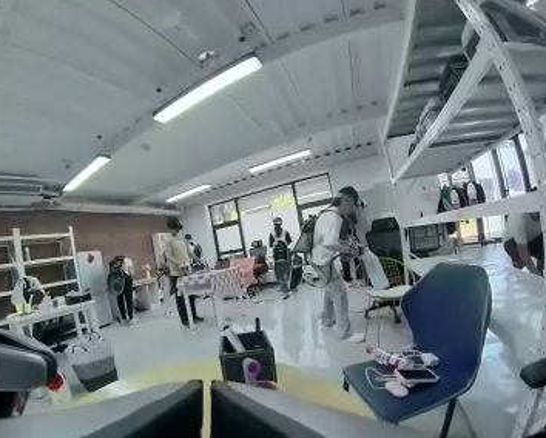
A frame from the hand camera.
Pixel (241,290) — depth, in m? Reply in plain English. Answer: About 3.62 m from the camera.
what's the real distance pixel (241,290) to pixel (70,310)
I need it in m. Reply in plain English. Answer: Straight line: 2.54 m.
Pixel (142,256) or pixel (70,310), which one's closer? Reply in plain English. Answer: Pretty sure it's pixel (70,310).
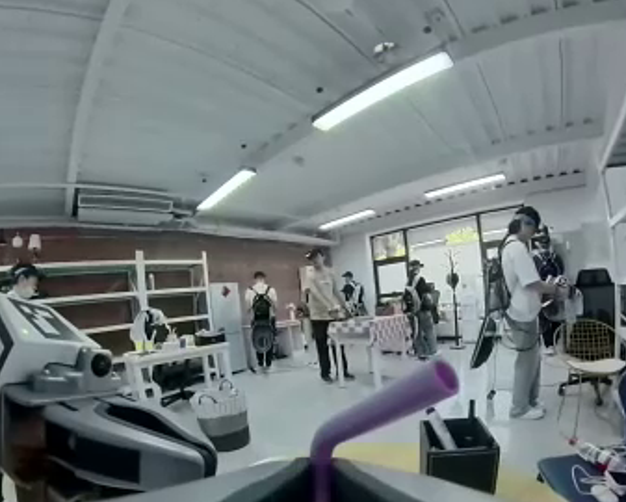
Pixel (296,294) — depth, in m? Reply in plain English. Answer: About 5.77 m from the camera.
what's the real distance pixel (117,188) to pixel (381,343)
I need it in m. Reply in plain English. Answer: Straight line: 3.92 m.
Pixel (117,188) or pixel (175,315), which one's closer? Reply in plain English. Answer: Pretty sure it's pixel (117,188).
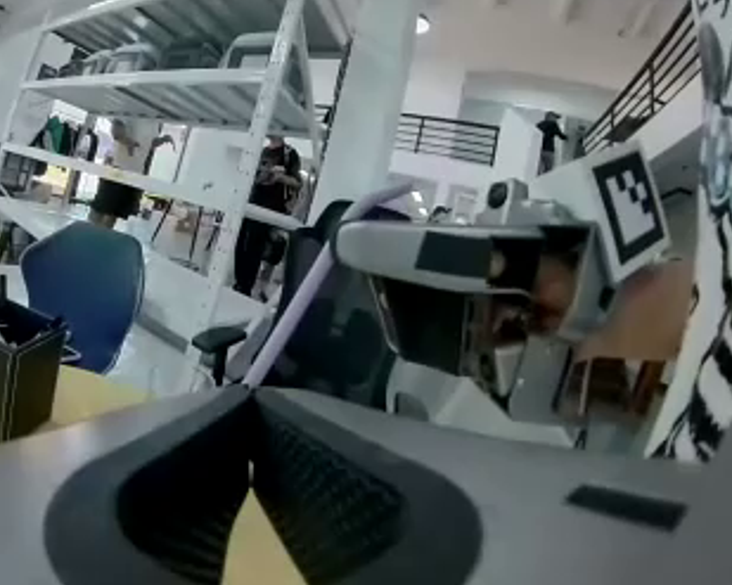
Pixel (524,226) — depth, in m? Reply in plain English. Answer: About 0.19 m from the camera.
what's the real distance pixel (529,29) to pixel (439,242)
I need it in m. Reply in plain English. Answer: Straight line: 7.95 m.
Pixel (510,299) or pixel (529,29), which one's closer? Reply in plain English. Answer: Pretty sure it's pixel (510,299).
